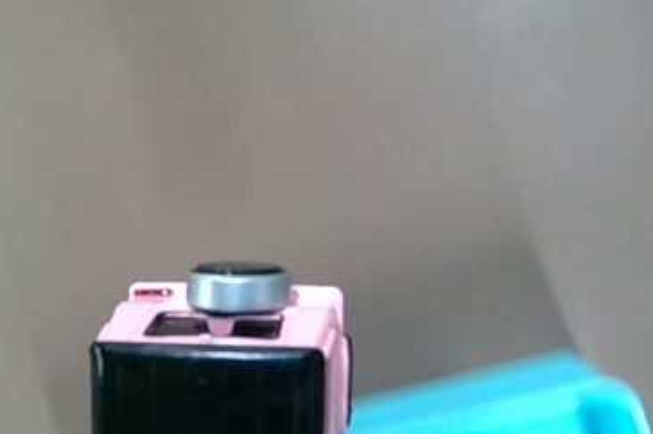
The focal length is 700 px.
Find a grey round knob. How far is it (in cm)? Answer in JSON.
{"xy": [221, 286], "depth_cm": 14.2}
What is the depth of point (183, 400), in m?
0.130
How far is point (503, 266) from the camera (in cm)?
39.0
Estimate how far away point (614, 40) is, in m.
0.364
